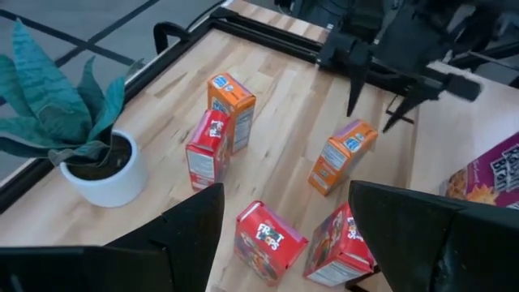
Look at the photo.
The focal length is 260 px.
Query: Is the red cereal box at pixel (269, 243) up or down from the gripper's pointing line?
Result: In the end effector's frame, pointing straight at the red cereal box at pixel (269, 243) requires the gripper to move down.
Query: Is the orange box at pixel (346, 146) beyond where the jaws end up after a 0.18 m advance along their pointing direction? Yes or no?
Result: yes
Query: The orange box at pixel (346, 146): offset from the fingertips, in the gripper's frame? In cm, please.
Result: In the end effector's own frame, reaching the orange box at pixel (346, 146) takes a move of 11 cm to the right, 7 cm down and 25 cm forward.
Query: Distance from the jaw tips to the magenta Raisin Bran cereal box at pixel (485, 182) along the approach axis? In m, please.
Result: 0.13 m along the approach axis.
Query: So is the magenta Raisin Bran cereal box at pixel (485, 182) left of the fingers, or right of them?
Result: Should be right.
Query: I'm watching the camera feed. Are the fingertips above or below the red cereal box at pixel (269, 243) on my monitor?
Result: In the picture, the fingertips are above the red cereal box at pixel (269, 243).
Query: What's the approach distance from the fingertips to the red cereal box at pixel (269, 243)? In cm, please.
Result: Approximately 13 cm.
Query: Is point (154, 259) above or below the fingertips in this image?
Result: Point (154, 259) appears below the fingertips in the image.
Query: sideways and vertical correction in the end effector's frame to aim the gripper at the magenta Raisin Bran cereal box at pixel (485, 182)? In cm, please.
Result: The gripper should go 21 cm to the right and 6 cm down.
